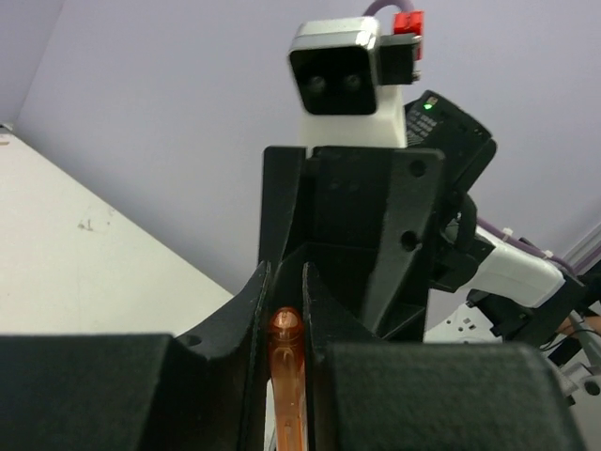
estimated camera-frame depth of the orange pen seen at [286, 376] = 11 cm.
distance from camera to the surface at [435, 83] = 61 cm.
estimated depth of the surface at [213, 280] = 79 cm.
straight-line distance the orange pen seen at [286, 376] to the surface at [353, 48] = 14 cm.
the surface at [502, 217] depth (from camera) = 67 cm.
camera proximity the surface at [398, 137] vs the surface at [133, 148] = The surface at [398, 137].
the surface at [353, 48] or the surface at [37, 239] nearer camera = The surface at [353, 48].
